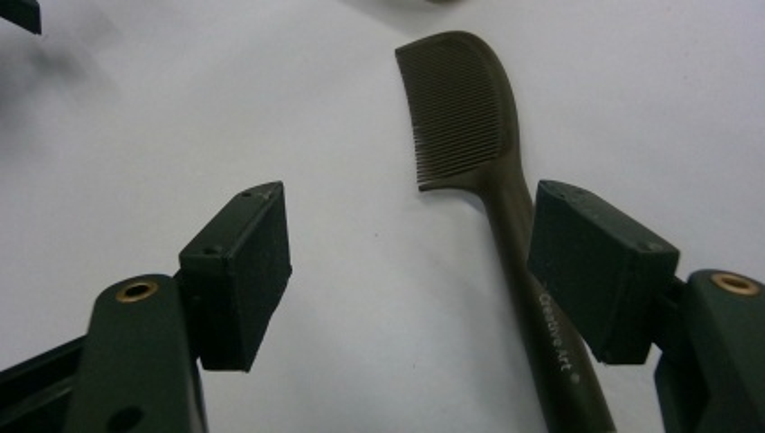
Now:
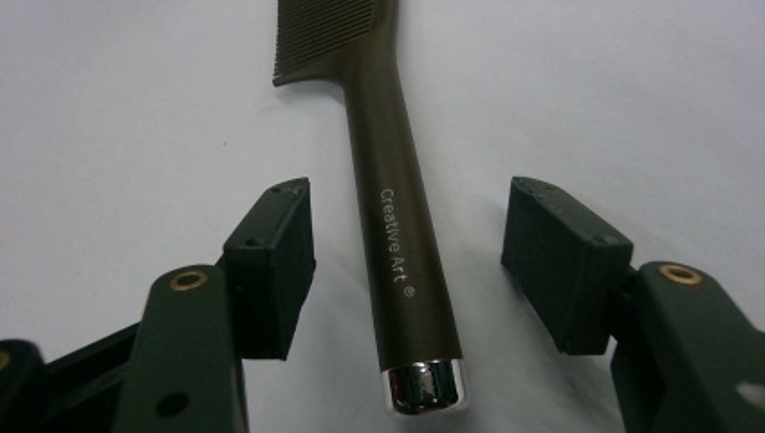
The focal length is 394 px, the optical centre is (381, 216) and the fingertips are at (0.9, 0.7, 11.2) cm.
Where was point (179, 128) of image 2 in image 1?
[333, 218]
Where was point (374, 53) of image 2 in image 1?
[509, 173]
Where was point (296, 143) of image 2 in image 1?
[436, 238]
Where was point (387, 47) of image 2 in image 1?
[517, 169]
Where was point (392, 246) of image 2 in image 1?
[555, 341]
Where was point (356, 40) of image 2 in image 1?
[491, 161]
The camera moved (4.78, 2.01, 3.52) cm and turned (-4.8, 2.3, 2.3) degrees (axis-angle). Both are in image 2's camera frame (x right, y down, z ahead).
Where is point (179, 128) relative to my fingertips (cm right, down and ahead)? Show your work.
Same point in image 1: (333, 218)
Lens distortion: small
Corrected for the turn = (333, 218) rotated by (4.8, -2.3, -2.3) degrees = (316, 187)
Shift in x = 316 - 179 = 137 px
Pixels from centre = 316 - 381 = -65 px
Depth = (focal length * move right - pixels from centre * move ahead) / shift = (394 * 4.78 - (-65) * 3.52) / 137 = (1883.32 - (-228.8)) / 137 = 2112.12 / 137 = 15.4 cm
Right of the camera = (x - centre x) * depth / focal length = (179 - 381) * 15.4 / 394 = -7.9 cm
Down from the camera = (y - centre y) * depth / focal length = (128 - 216) * 15.4 / 394 = -3.4 cm
Offset = (right, down, depth) - fingertips = (-7.9, -3.4, 15.4) - (0.9, 0.7, 11.2) = (-8.8, -4.1, 4.2) cm
Would closing now pinch that exact spot? no
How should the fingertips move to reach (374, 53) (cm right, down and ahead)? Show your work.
Same point in image 1: (509, 173)
Lens distortion: small
Corrected for the turn = (509, 173) rotated by (4.8, -2.3, -2.3) degrees = (491, 135)
Shift in x = 491 - 374 = 117 px
Pixels from centre = 491 - 381 = 110 px
Depth = (focal length * move right - pixels from centre * move ahead) / shift = (394 * 4.78 - 110 * 3.52) / 117 = (1883.32 - 387.2) / 117 = 1496.12 / 117 = 12.8 cm
Right of the camera = (x - centre x) * depth / focal length = (374 - 381) * 12.8 / 394 = -0.2 cm
Down from the camera = (y - centre y) * depth / focal length = (53 - 216) * 12.8 / 394 = -5.3 cm
Offset = (right, down, depth) - fingertips = (-0.2, -5.3, 12.8) - (0.9, 0.7, 11.2) = (-1.1, -6.0, 1.6) cm
Would closing now pinch that exact spot? no
